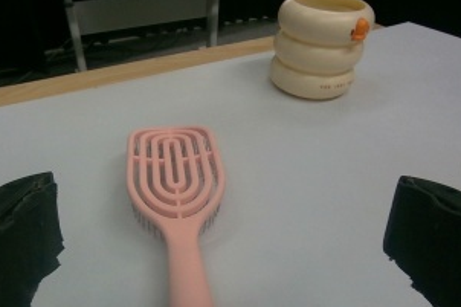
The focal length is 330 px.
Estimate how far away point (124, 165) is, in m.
0.31
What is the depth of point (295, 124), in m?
0.36
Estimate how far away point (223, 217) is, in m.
0.26
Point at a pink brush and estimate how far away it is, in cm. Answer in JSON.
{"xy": [176, 173], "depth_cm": 25.6}
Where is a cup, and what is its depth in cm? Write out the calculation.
Position in the image: (327, 19)
Edge pixels: (276, 39), (362, 51)
Span in the image = sqrt((362 - 276)^2 + (51 - 39)^2) = 87 px
True span ≈ 9.6 cm
Distance from the camera = focal length * true span / span in the image = 330 * 9.6 / 87 = 36.4 cm
